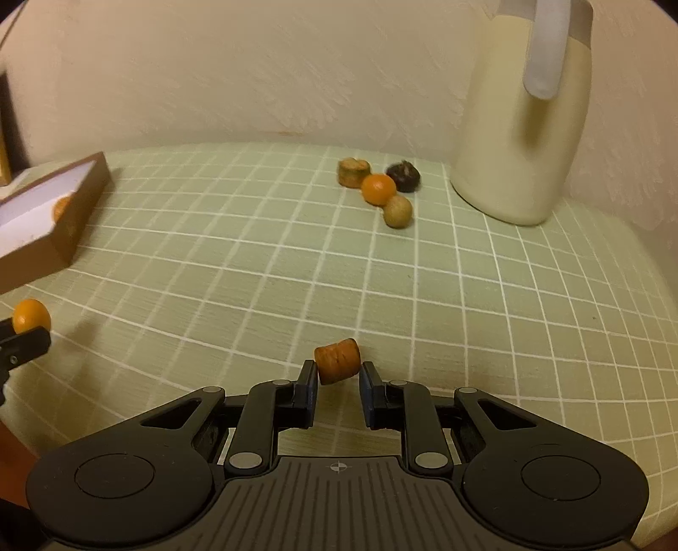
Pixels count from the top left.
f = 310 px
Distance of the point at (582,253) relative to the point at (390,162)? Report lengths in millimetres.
256 mm
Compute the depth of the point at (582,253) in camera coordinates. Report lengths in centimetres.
27.6 cm
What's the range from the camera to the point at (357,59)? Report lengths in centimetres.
31.7 cm
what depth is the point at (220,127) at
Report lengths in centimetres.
41.2 cm
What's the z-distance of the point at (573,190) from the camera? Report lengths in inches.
14.3 in
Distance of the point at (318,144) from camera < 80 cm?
yes
